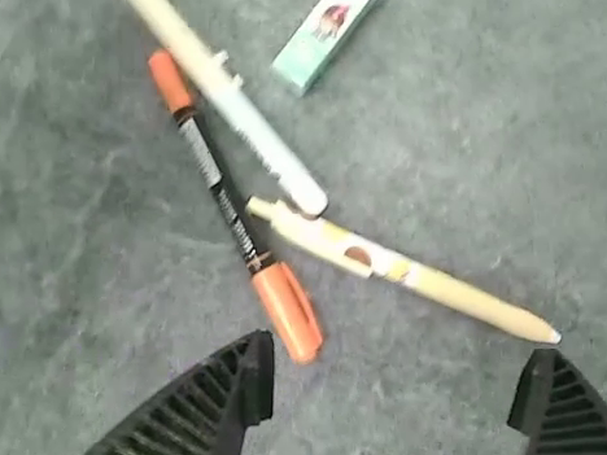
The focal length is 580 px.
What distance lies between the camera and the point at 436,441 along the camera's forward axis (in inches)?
9.55

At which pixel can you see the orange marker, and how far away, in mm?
(231, 209), 247 mm

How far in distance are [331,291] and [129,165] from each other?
0.102 meters

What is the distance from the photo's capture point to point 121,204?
25.3 cm

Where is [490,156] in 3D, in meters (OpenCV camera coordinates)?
(0.084, -0.032, 0.262)

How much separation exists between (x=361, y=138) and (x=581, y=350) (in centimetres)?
13.5

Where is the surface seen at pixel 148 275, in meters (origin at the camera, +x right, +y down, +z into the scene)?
(-0.065, 0.020, 0.249)

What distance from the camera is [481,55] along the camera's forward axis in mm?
269

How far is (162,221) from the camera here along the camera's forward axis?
0.252 metres

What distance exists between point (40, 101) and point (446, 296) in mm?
192

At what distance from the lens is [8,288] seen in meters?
0.246

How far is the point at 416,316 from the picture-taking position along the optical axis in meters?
0.250

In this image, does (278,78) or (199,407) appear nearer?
(199,407)

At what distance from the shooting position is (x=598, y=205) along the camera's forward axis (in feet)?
0.856

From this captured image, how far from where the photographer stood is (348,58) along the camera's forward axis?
0.875 ft

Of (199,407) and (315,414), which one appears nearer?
(199,407)

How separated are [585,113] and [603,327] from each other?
0.320 ft
